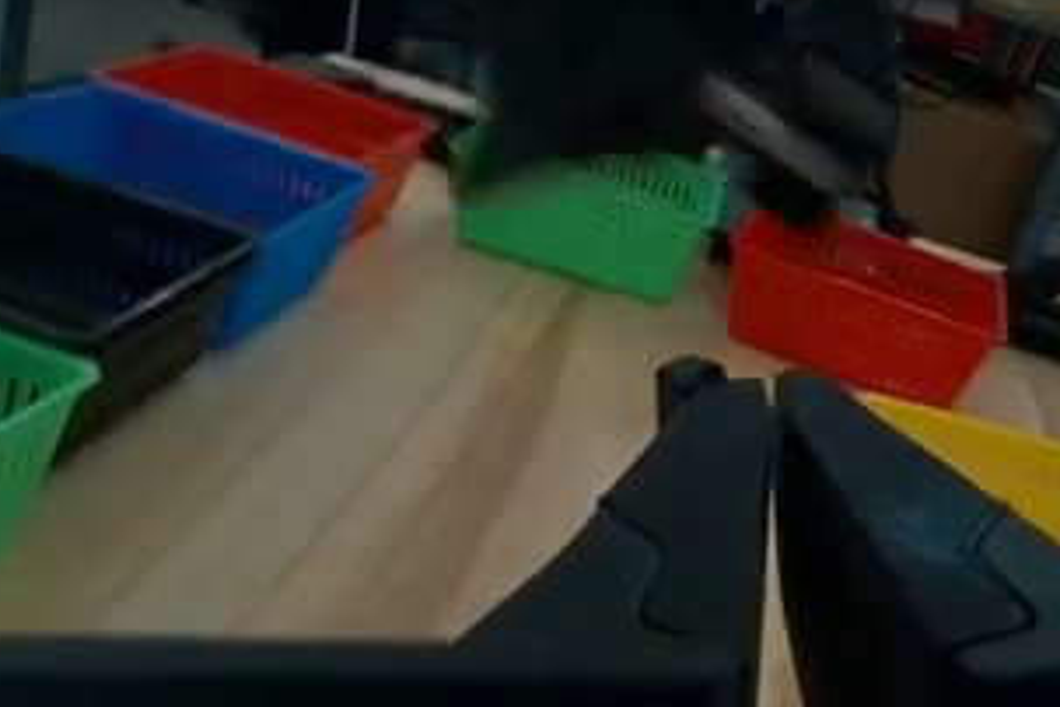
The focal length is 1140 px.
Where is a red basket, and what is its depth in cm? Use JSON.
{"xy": [869, 309], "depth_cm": 62.7}
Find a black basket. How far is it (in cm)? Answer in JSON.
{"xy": [15, 243], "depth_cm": 45.3}
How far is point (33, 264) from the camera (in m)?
0.453
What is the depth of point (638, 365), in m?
0.586
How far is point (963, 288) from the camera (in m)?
0.693
